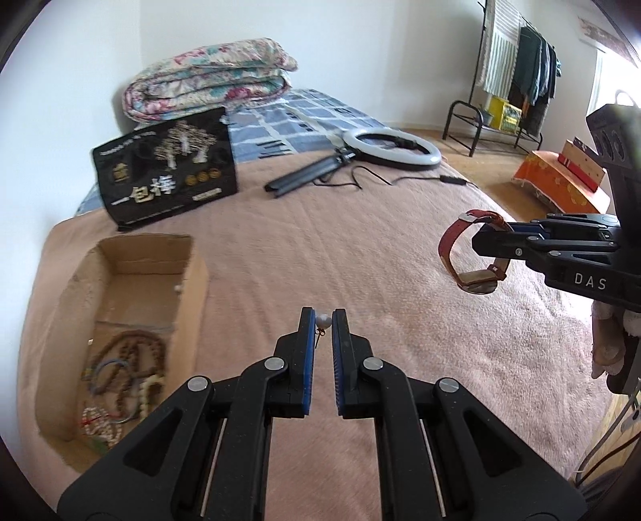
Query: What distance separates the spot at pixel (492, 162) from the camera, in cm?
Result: Estimated at 150 cm.
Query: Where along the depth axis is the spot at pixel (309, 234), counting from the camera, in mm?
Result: Approximately 335 mm.
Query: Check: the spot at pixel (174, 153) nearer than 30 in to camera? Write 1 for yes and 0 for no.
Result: 1
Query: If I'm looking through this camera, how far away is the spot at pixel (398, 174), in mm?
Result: Roughly 474 mm from the viewpoint.
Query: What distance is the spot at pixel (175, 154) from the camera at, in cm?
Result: The depth is 31 cm.
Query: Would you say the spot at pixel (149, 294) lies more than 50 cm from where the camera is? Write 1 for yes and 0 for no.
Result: 0
